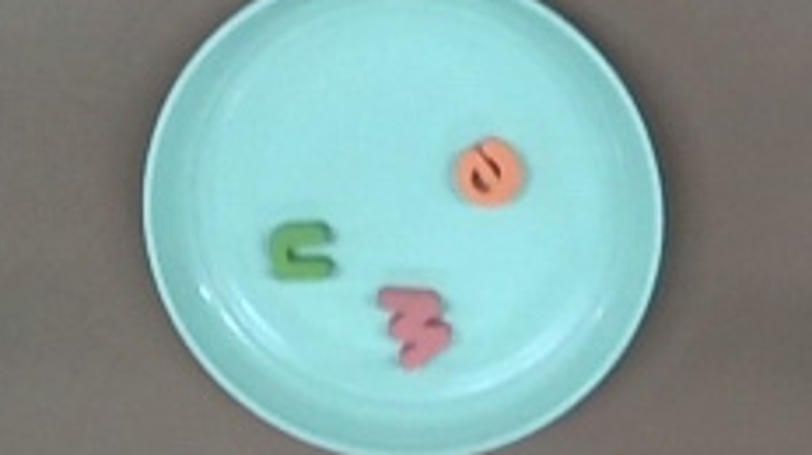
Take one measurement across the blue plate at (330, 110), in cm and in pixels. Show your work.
Physical size: about 19.9 cm
Edges: (145, 211), (663, 211)
Apparent size = 663 - 145 = 518 px
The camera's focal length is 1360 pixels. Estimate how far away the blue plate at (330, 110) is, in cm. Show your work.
Depth = focal length * physical size / apparent size = 1360 * 19.9 / 518 = 52.2 cm
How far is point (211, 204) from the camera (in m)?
0.539
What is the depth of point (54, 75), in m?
0.538
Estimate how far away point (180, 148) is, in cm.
52.3
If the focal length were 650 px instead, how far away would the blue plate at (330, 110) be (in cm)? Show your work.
Depth = focal length * physical size / apparent size = 650 * 19.9 / 518 = 25.0 cm
